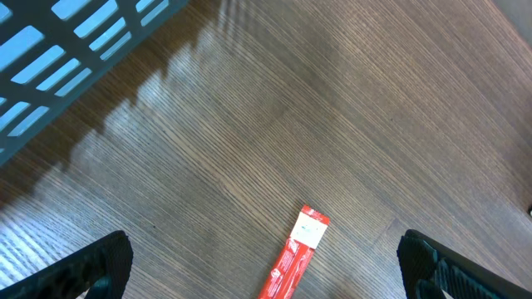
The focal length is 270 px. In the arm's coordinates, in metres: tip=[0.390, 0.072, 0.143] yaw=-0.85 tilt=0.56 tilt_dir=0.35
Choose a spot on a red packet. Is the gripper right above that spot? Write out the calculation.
Red packet: pixel (311, 225)
Spot straight below the gripper: (227, 196)
Error right in the picture ~ 0.078 m
Error up in the picture ~ -0.028 m
Picture right, in the arm's axes = (cos(yaw), sin(yaw)) = (cos(-0.85), sin(-0.85)) = (0.660, -0.751)
Picture up, in the arm's axes = (-sin(yaw), cos(yaw)) = (0.751, 0.660)
Move = error right * picture right + error up * picture up = 0.078 * (0.660, -0.751) + (-0.028) * (0.751, 0.660) = (0.030, -0.077) m
Target = tip + move = (0.390, 0.072) + (0.030, -0.077) = (0.420, -0.005) m
Distance to move = sqrt(0.030**2 + (-0.077)**2) = 0.083 m
Lined up (within 0.02 m)? 0.083 >= 0.02, so no
